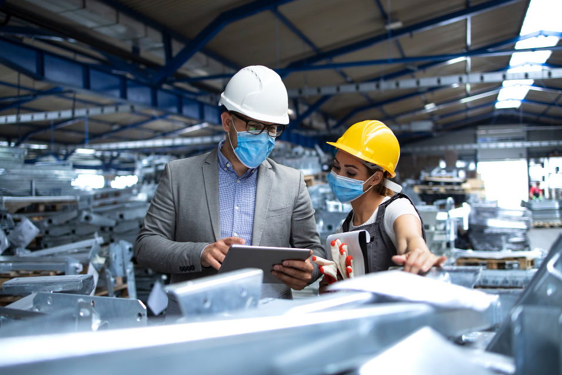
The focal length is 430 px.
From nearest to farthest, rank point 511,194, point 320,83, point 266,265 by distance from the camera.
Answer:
point 266,265 → point 320,83 → point 511,194

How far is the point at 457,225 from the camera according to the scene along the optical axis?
9287mm

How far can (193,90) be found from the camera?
1090 cm

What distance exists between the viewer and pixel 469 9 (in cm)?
862

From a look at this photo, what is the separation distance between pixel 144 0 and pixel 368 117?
12951mm

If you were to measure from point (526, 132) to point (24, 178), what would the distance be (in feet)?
75.7

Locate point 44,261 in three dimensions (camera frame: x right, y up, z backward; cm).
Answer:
(-225, -70, -409)

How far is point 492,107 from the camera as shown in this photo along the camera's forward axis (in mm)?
21225

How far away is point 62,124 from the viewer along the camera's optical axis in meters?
14.2

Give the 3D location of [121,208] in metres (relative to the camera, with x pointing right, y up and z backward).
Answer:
(-2.56, -0.34, -6.92)

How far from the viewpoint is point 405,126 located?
17107 mm

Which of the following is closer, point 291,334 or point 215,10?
point 291,334

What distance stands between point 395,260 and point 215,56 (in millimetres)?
7924

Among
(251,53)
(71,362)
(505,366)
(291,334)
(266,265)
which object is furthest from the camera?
(251,53)

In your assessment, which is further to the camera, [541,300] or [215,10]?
[215,10]

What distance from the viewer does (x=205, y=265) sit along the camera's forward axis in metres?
1.71

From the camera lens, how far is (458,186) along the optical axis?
1196cm

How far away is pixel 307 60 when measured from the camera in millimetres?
9605

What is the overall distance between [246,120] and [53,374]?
5.22ft

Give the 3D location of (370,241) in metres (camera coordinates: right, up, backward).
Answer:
(0.37, -0.22, -1.76)

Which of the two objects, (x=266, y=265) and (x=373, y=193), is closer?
(x=266, y=265)

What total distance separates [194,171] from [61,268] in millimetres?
2497

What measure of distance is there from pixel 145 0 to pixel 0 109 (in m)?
7.87
